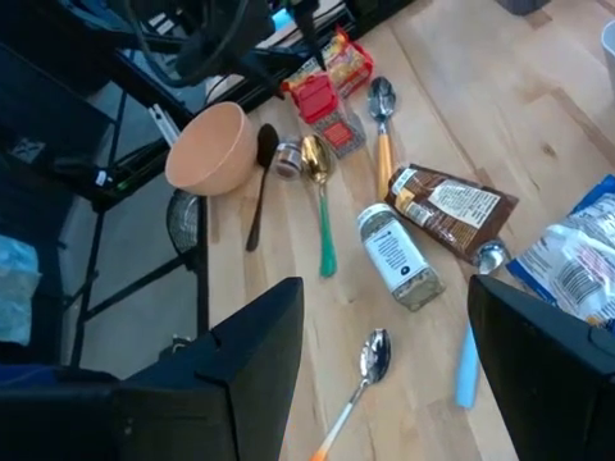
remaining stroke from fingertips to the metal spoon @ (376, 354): 8.8 inches.
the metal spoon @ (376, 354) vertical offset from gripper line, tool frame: 7.4 inches down.
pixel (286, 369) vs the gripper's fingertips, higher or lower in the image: Lower.
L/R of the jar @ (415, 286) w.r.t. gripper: Right.
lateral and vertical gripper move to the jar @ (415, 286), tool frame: 1.7 inches right, 4.9 inches down.
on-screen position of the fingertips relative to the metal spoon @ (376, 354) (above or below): Above.
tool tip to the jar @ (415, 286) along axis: 9.3 inches.
